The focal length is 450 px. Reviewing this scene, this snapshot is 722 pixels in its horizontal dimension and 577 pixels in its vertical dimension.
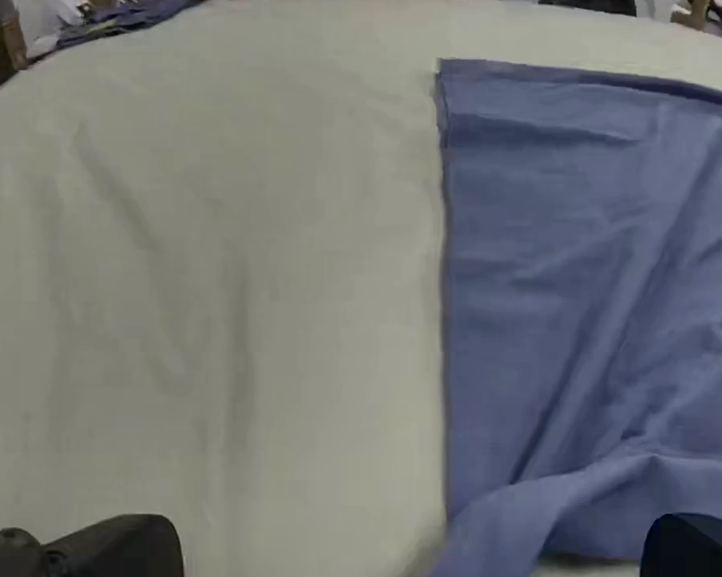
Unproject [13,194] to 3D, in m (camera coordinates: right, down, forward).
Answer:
(-0.301, -0.082, 0.317)

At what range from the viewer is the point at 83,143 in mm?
366

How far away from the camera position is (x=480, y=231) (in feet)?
0.763

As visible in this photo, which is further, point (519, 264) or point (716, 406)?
point (519, 264)

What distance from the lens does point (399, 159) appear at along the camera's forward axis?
0.972 ft

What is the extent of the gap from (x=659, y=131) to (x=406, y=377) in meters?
0.316

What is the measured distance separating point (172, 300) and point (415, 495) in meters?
0.147

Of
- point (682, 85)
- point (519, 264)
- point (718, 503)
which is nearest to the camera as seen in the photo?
point (718, 503)

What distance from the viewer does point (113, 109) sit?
1.377 feet

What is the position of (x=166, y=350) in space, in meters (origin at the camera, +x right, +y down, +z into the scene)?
(-0.087, 0.027, 0.192)

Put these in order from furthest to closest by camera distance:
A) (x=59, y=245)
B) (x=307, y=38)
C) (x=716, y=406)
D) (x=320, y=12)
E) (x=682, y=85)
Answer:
(x=320, y=12) → (x=307, y=38) → (x=682, y=85) → (x=59, y=245) → (x=716, y=406)

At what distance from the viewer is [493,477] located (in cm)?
14.3

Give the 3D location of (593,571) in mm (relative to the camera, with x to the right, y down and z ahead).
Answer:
(74, 93, 117)

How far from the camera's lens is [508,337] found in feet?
0.601

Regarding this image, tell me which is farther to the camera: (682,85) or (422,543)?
(682,85)

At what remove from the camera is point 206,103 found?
0.397 metres

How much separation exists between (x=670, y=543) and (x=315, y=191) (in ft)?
0.815

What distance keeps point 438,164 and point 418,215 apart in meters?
0.060

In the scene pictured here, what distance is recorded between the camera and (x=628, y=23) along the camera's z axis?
736 millimetres

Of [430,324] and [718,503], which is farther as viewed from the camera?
[430,324]

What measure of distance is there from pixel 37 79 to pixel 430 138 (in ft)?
2.376

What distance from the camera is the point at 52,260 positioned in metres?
0.246

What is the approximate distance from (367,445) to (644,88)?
0.436 meters
